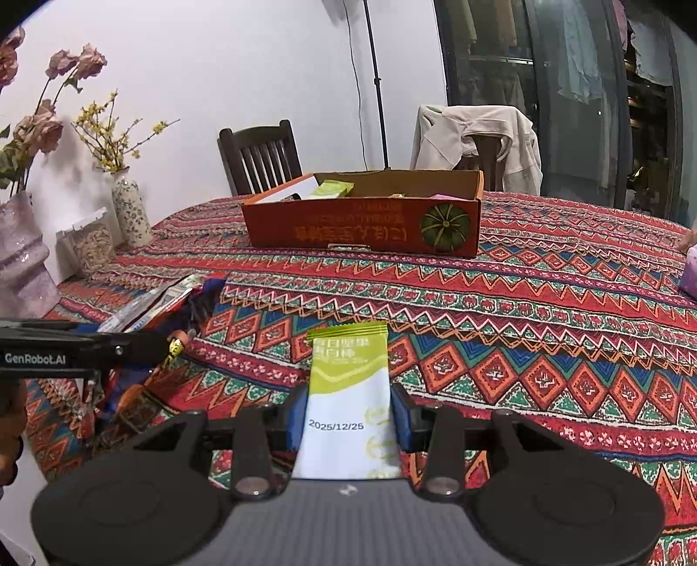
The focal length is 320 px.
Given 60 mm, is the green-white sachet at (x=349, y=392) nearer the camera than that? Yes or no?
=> no
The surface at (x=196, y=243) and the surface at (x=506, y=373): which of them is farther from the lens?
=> surface at (x=196, y=243)
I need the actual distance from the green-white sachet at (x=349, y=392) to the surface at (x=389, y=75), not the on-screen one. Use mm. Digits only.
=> 1957
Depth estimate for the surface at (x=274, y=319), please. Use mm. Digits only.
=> 291
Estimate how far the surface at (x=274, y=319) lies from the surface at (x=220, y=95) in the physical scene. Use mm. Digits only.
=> 1007
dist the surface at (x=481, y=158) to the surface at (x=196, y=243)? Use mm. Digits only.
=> 1110
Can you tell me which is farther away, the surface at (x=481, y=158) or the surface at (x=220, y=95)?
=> surface at (x=481, y=158)
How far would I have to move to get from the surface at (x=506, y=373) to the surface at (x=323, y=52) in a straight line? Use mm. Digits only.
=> 1765
